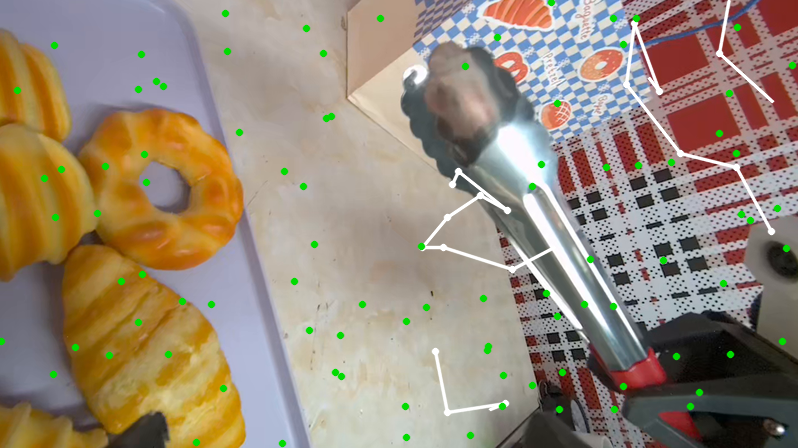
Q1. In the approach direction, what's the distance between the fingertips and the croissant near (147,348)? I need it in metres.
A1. about 0.084 m

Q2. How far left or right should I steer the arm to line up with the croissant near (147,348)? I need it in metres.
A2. left 0.098 m

